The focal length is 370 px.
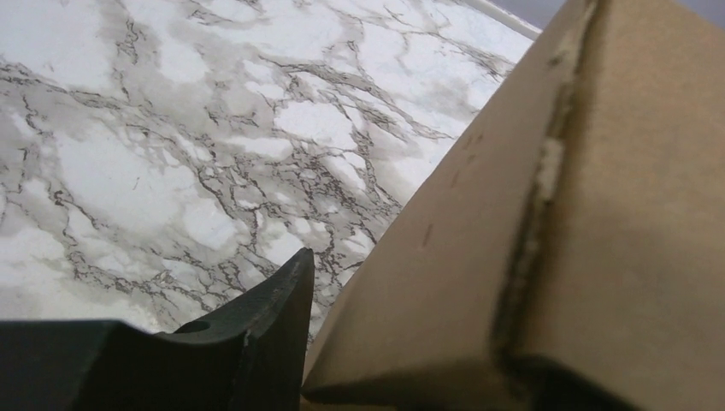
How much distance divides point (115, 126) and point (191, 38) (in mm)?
92

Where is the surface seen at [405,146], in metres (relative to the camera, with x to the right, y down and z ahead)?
(0.029, -0.046, 0.274)

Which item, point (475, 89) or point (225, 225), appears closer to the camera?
point (225, 225)

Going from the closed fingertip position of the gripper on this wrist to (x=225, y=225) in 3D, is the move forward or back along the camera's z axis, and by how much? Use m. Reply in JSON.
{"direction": "forward", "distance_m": 0.059}

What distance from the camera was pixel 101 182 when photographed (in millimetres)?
200

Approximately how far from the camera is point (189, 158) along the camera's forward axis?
0.726 feet

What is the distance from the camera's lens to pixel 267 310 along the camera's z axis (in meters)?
0.084

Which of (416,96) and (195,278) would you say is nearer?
(195,278)

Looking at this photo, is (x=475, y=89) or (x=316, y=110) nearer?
(x=316, y=110)

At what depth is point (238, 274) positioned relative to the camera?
19.8cm

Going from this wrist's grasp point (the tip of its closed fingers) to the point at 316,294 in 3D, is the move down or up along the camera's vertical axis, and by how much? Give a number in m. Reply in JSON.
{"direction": "down", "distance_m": 0.028}

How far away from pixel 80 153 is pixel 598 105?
0.247 meters

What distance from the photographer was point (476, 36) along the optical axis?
37.3 centimetres

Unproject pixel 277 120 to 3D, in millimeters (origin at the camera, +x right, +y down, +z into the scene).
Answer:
(-61, -61, 253)

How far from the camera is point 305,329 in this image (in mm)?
115

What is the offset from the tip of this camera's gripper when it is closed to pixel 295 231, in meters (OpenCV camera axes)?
(-0.034, -0.006, 0.069)

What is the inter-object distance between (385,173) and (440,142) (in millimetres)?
59

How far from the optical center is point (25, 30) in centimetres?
23.2

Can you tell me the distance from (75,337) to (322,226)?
0.192m

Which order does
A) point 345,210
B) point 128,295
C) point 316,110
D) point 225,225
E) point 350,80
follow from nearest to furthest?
point 128,295
point 225,225
point 345,210
point 316,110
point 350,80

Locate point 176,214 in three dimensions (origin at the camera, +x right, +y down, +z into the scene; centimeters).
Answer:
(-10.5, 0.3, 20.4)

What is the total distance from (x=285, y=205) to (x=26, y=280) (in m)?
0.127

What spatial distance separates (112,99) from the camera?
22.6 centimetres

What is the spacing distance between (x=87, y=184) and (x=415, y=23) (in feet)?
0.989

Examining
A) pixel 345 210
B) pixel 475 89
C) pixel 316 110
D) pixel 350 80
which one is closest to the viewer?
pixel 345 210

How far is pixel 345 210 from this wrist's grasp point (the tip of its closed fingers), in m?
0.087

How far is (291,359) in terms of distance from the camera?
0.093m
